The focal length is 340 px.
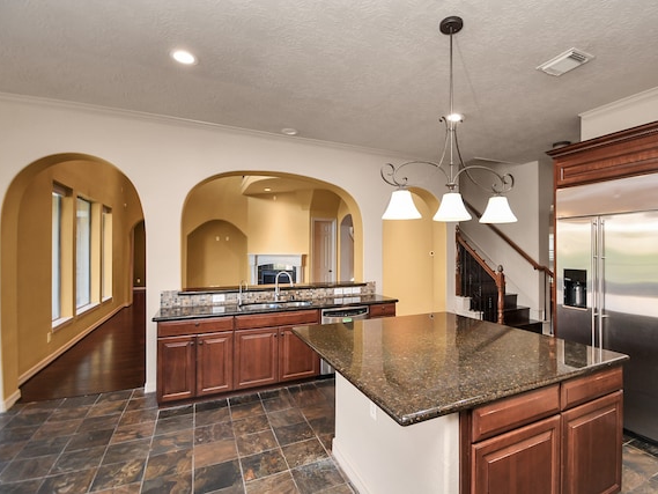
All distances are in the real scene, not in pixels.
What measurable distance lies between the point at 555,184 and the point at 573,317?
1.22 m

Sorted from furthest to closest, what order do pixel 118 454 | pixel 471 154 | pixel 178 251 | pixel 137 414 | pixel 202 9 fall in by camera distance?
pixel 471 154 > pixel 178 251 > pixel 137 414 > pixel 118 454 > pixel 202 9

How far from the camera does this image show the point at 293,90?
2.89m

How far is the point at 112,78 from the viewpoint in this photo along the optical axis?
2.76m

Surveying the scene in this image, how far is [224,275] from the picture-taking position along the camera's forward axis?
9.40 metres

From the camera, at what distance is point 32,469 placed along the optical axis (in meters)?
2.35

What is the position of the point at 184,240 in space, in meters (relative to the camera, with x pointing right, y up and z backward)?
(-1.84, 0.09, -4.42)

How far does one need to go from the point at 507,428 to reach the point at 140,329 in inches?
251

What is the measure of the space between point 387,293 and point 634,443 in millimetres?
3584

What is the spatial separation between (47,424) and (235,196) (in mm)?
6170

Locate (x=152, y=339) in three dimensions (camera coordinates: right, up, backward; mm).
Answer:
(-1824, -958, -3584)

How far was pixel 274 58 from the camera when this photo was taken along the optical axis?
2.41 m

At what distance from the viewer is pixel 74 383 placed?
3777 mm

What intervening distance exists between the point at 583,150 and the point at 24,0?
400 cm

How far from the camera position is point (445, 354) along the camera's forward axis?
1858 millimetres

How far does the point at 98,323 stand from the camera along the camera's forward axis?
21.5 feet

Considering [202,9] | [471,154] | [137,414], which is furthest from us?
[471,154]

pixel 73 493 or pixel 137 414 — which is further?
pixel 137 414

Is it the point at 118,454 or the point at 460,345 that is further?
the point at 118,454

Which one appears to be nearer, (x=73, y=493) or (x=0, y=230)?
(x=73, y=493)

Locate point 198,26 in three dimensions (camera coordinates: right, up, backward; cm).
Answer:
(-78, 133, -208)

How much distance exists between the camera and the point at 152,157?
3.59 metres

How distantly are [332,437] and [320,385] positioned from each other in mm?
1032
